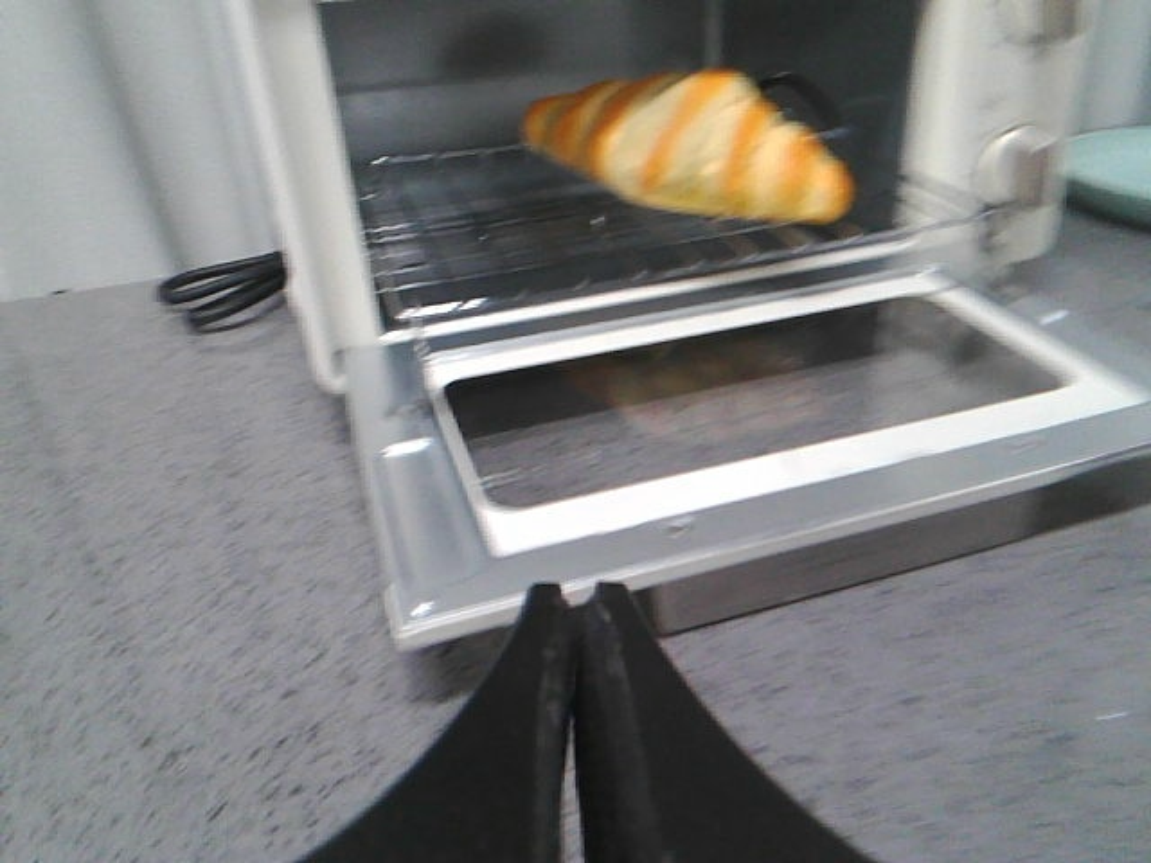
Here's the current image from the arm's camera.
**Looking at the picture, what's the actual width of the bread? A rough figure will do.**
6 cm.

